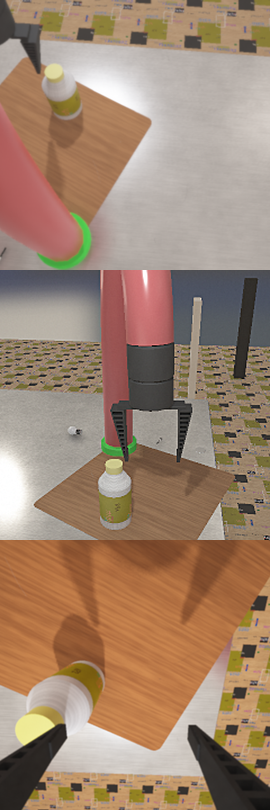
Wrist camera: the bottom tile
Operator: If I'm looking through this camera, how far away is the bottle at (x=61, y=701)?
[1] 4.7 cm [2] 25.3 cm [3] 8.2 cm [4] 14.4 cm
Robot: [4] 14.4 cm
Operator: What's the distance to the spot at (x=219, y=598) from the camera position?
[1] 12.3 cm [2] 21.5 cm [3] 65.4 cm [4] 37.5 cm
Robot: [2] 21.5 cm
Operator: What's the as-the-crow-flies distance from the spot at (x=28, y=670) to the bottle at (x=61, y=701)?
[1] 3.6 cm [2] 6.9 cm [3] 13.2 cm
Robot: [3] 13.2 cm
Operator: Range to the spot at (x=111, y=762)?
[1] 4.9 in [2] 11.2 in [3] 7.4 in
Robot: [2] 11.2 in
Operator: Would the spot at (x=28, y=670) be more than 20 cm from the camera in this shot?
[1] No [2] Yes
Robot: [2] Yes
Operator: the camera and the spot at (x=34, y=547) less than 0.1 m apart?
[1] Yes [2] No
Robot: [2] No
